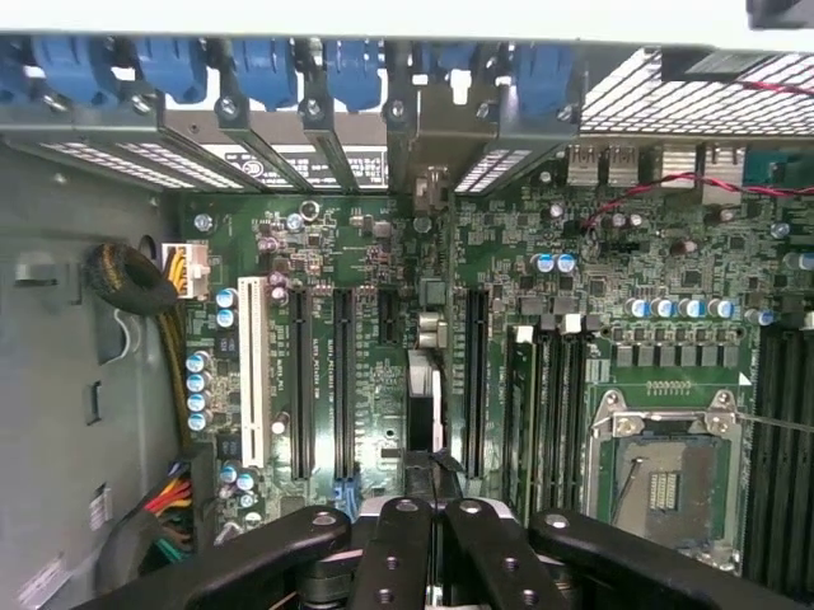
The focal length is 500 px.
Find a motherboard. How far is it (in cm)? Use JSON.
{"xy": [575, 355], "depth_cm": 23.6}
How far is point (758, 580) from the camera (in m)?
0.251
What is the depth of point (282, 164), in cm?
17.3
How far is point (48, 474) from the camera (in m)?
0.153
